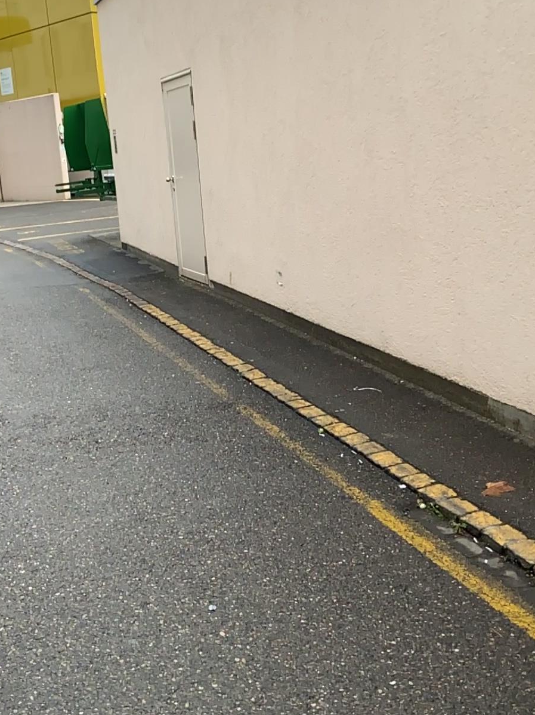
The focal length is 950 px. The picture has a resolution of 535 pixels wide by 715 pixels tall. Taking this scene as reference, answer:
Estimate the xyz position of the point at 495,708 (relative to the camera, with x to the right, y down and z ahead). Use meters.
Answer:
(0.63, 0.98, 2.75)

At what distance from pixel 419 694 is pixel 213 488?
5.73 ft

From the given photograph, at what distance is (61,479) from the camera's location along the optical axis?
14.9 feet

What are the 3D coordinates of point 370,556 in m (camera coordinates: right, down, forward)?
(0.39, 0.76, 3.71)

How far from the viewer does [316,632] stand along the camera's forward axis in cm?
316

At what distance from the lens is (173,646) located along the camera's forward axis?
3.09 metres

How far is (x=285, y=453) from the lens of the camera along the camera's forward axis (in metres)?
4.78

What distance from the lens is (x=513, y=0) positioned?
14.0 ft

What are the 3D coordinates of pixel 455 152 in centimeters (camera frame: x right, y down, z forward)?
(96, -105, 488)

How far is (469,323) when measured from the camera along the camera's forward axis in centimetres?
504

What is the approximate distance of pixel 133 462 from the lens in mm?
4727

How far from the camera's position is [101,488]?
4.41 m

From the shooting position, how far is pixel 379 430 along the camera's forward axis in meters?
5.04
